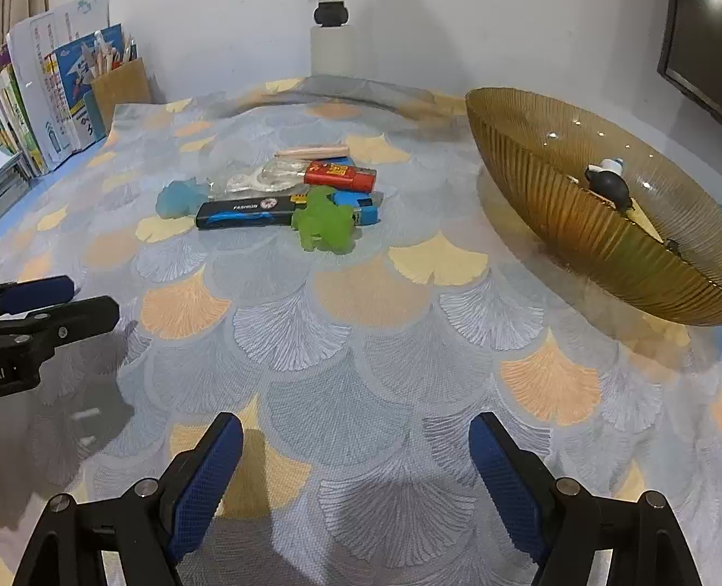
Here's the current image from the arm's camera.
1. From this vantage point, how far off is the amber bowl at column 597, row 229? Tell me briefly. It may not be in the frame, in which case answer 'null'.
It's roughly 12.4 centimeters from the lens.
